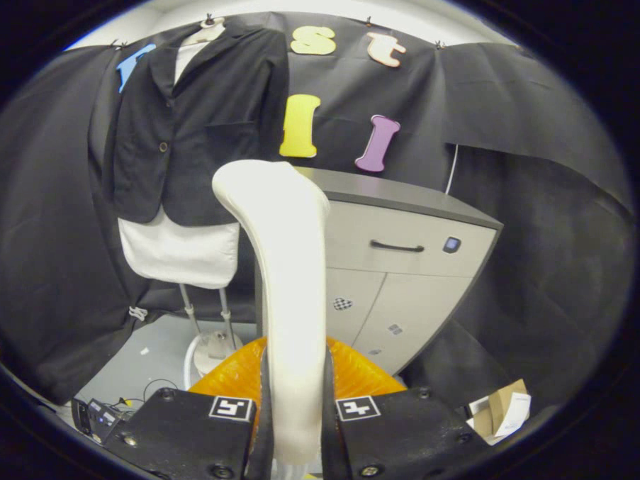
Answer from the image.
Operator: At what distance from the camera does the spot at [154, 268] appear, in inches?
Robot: roughly 18.2 in
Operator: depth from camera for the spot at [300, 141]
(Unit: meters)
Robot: roughly 0.820 m
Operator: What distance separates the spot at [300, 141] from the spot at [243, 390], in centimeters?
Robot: roughly 90.4 cm
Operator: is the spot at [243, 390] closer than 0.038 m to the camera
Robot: nope
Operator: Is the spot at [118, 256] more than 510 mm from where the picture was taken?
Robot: yep
